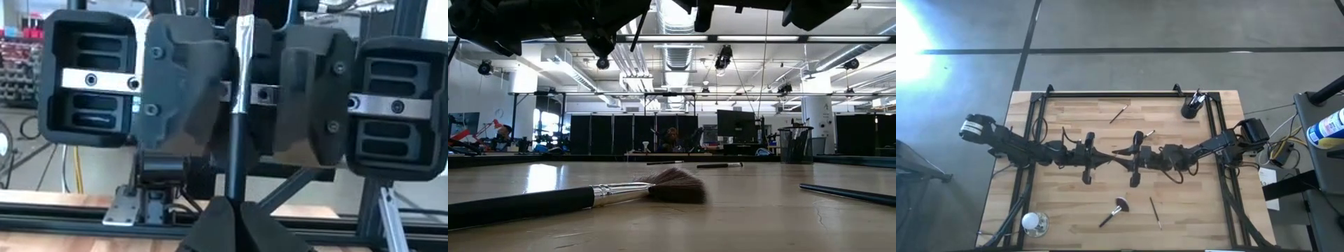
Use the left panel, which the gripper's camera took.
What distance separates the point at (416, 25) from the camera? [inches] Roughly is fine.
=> 22
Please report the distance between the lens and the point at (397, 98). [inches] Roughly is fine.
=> 7
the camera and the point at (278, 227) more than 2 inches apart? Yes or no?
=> Yes
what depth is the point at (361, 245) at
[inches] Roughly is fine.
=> 25
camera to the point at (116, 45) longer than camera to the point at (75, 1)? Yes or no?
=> No
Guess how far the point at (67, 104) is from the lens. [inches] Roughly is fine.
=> 7
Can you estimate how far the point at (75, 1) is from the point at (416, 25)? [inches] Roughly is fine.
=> 29
